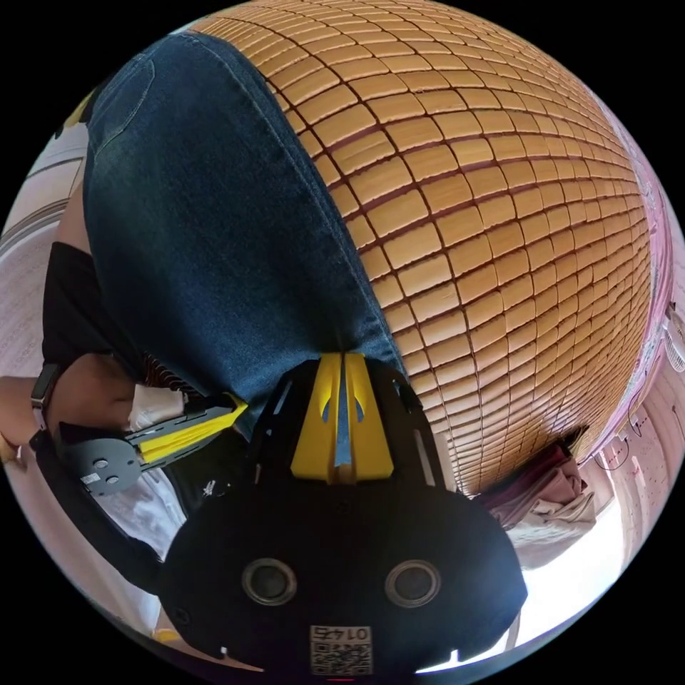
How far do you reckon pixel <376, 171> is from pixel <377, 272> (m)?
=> Around 0.071 m
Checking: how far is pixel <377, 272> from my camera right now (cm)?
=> Around 13.4 cm
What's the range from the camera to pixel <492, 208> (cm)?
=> Around 10.4 cm
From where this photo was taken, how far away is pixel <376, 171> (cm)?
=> Around 10.0 cm
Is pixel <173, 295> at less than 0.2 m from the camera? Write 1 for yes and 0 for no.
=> 1
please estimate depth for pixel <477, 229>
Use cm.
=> Around 11.4 cm
